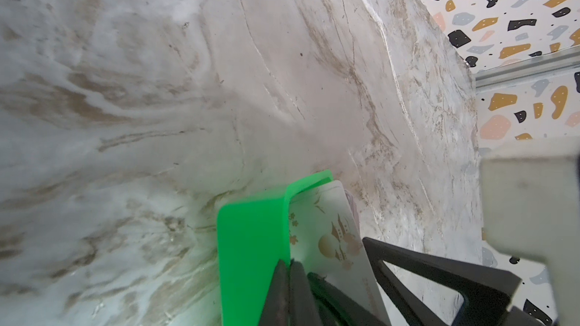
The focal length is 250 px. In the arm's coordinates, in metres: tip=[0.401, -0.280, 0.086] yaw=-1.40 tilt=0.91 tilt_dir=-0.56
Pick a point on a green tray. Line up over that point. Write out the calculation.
Green tray: at (259, 249)
Spot straight below the gripper: (253, 267)
Offset right in the picture ≈ -0.001 m
Offset up in the picture ≈ 0.008 m
Picture right, in the arm's axes = (cos(yaw), sin(yaw)) = (cos(-1.40), sin(-1.40)) = (0.170, -0.985)
Picture up, in the arm's axes = (-sin(yaw), cos(yaw)) = (0.985, 0.170)
Move = offset right · picture right + offset up · picture up = -0.001 · (0.170, -0.985) + 0.008 · (0.985, 0.170) = (0.008, 0.002) m
Goal = tip + move = (0.401, -0.280) + (0.008, 0.002) = (0.409, -0.278) m
Length of the move = √(0.008² + 0.002²) = 0.008 m
Lined up already (within 0.02 m)? 0.008 < 0.02, so yes
